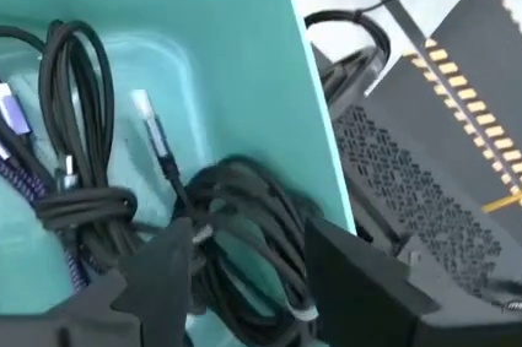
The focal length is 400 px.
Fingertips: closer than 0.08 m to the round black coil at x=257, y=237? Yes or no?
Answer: yes
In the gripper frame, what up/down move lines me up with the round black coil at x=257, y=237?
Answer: 0.023 m down
